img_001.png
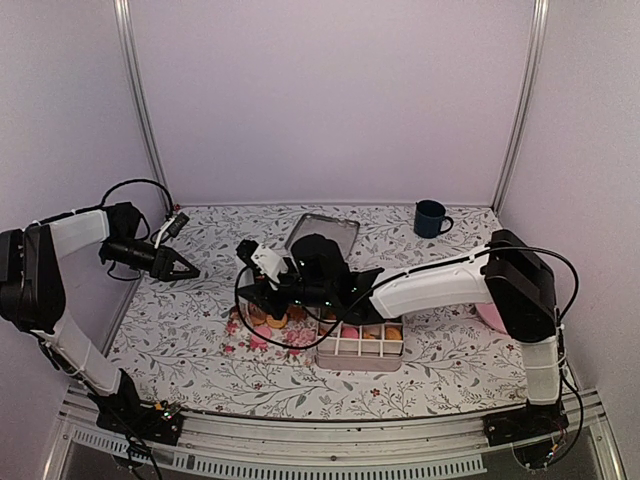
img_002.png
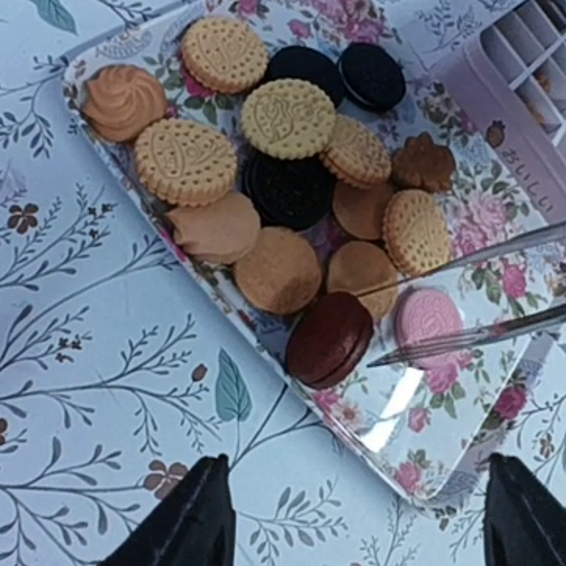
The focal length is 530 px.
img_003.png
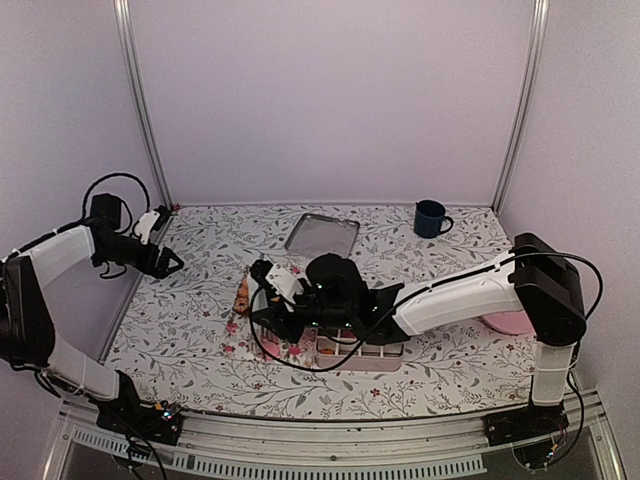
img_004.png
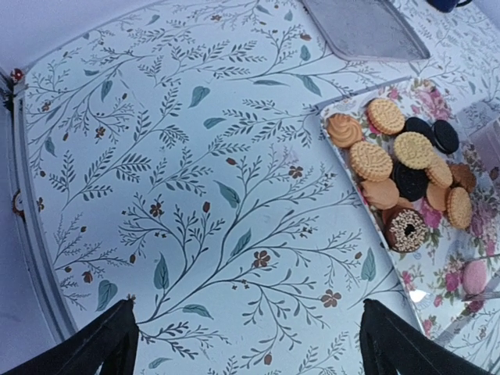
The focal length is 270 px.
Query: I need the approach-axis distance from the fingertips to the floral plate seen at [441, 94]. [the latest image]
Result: About 11.1 inches
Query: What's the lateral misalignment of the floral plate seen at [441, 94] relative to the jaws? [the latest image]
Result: 11.5 inches to the right
